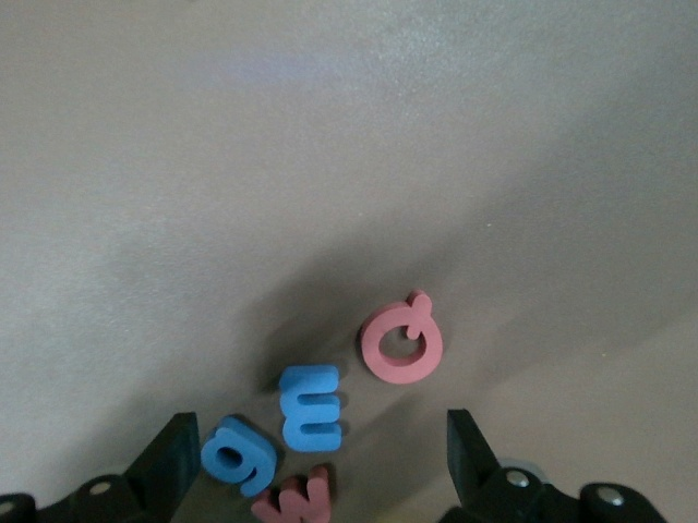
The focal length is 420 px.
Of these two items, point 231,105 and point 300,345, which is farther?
point 300,345

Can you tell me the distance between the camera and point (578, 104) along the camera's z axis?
0.155 meters

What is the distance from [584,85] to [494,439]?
0.148 meters

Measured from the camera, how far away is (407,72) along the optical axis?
0.151 meters

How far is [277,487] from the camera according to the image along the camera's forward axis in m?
0.189

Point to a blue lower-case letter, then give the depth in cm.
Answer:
(239, 452), 18.4 cm

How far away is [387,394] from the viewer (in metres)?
0.179

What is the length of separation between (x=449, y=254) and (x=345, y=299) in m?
0.045

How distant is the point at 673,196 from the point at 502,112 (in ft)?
0.250

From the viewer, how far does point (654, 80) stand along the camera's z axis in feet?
0.503

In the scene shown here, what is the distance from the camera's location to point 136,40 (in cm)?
14.7

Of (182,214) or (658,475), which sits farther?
(658,475)

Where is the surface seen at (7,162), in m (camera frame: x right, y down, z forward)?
(-0.128, -0.037, 0.155)

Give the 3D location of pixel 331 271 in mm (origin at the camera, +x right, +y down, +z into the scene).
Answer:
(-8, 3, 167)

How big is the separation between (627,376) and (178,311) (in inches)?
7.51

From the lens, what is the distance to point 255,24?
0.147m

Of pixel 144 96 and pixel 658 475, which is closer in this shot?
pixel 144 96

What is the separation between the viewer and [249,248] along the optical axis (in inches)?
6.46
